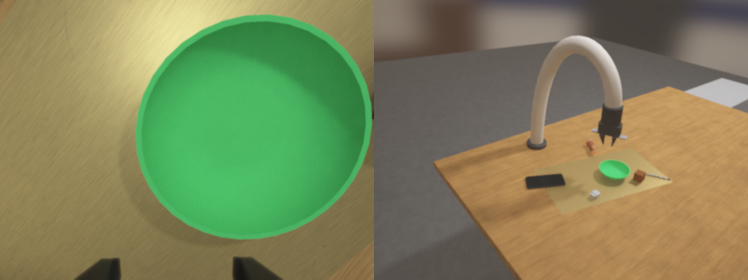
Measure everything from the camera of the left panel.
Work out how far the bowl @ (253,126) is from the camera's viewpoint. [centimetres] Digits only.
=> 20.7
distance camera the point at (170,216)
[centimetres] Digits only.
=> 22.7
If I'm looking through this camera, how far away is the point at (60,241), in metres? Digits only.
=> 0.229
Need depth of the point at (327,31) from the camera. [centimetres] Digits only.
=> 19.6
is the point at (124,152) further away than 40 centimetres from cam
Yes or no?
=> No.
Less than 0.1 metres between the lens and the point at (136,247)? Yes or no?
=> No.
